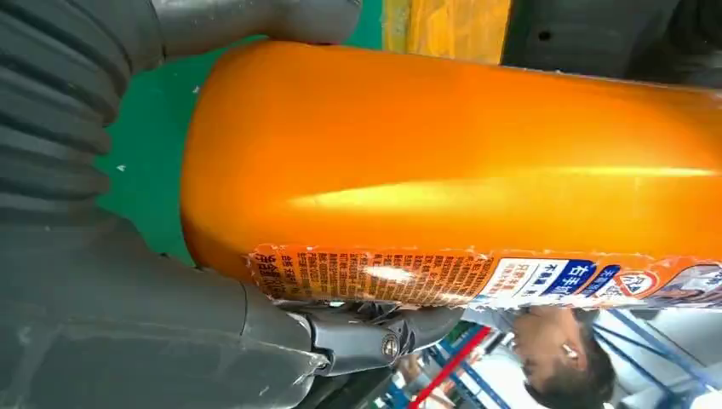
Depth-wise, the surface at (x=551, y=160) or the surface at (x=117, y=139): which comes first?
Answer: the surface at (x=551, y=160)
Depth-wise, the surface at (x=160, y=234) or the surface at (x=116, y=196): which comes first?
Answer: the surface at (x=116, y=196)
